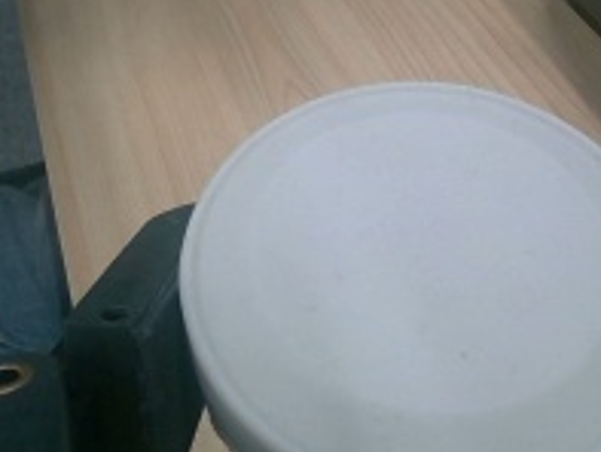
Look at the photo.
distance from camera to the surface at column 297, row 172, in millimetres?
Approximately 86 mm.

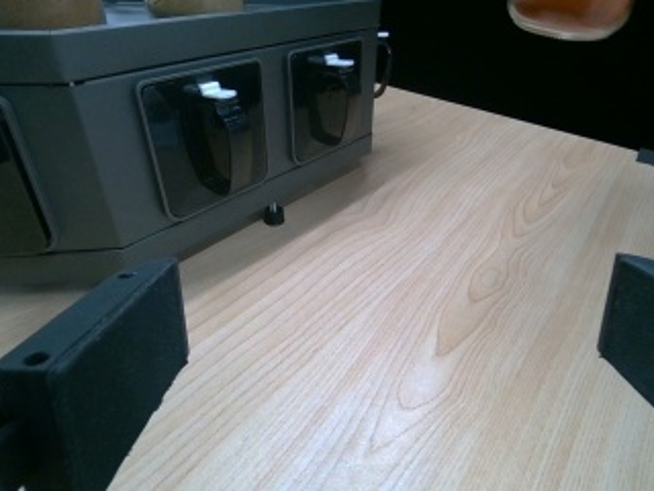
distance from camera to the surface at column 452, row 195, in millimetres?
Approximately 415 mm.

